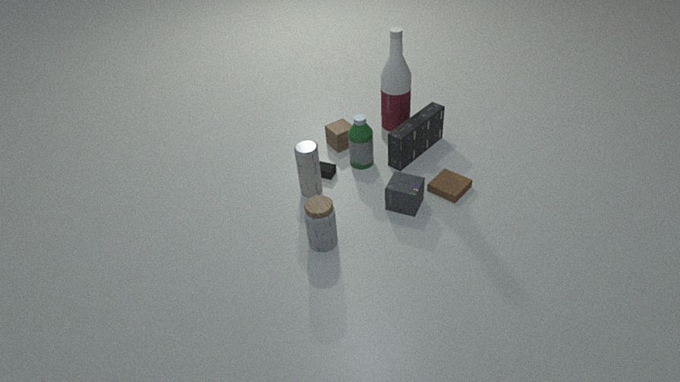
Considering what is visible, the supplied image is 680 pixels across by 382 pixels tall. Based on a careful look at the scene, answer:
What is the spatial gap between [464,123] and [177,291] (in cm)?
86.5

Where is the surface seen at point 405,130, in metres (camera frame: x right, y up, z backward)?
(0.158, 0.145, -1.196)

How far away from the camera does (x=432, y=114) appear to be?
124.4 cm

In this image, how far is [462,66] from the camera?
5.345ft

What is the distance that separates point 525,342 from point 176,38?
1706mm

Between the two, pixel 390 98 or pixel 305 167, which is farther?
pixel 390 98

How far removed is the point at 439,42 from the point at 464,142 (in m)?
0.619

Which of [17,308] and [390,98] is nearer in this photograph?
[17,308]

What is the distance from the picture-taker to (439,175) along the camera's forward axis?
1.180 meters

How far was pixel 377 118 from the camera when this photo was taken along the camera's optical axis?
1.426 metres

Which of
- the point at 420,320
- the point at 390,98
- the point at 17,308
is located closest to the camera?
the point at 420,320

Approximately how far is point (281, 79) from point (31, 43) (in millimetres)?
1156

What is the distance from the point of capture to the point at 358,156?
122.6cm

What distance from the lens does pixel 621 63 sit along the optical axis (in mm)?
1573

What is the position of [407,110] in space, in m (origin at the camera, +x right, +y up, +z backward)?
(0.173, 0.206, -1.269)

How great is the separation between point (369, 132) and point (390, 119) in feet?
0.351

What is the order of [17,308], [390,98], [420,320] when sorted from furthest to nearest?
[390,98] > [17,308] > [420,320]

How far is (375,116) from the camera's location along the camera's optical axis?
1.436 meters

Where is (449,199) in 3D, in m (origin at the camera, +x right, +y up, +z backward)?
(0.251, -0.020, -1.137)

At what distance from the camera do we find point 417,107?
4.783 ft

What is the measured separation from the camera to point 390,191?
1091mm

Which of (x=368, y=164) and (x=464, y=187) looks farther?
(x=368, y=164)

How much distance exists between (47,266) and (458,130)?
1045mm
